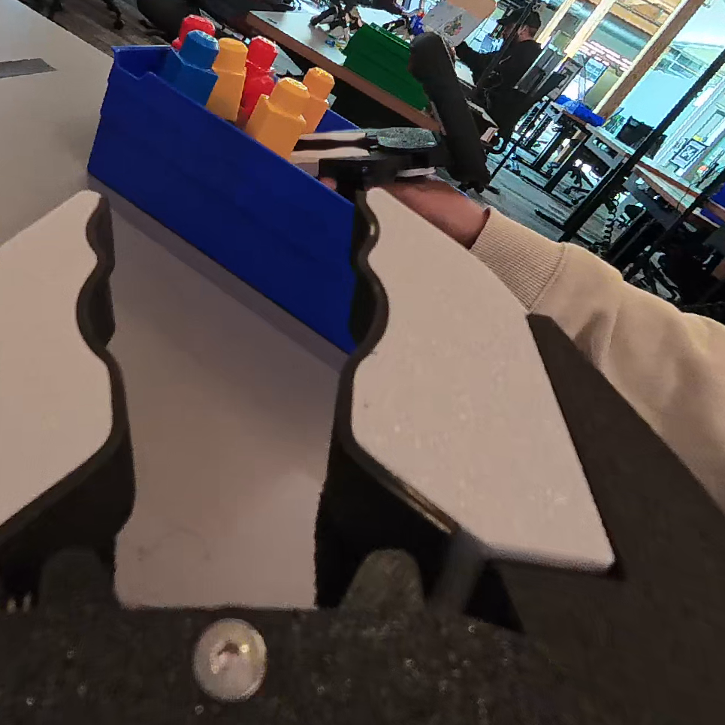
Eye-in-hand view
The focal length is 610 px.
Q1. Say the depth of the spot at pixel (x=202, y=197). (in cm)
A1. 41.6 cm.

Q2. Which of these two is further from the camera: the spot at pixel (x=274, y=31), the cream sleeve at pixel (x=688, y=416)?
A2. The spot at pixel (x=274, y=31).

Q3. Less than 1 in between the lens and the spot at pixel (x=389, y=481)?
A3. Nope.

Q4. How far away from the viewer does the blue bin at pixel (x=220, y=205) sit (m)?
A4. 0.416 m.

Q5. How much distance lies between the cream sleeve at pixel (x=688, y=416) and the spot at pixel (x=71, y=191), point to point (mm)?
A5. 459 mm.

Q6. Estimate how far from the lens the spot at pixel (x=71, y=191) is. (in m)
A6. 0.399 m.

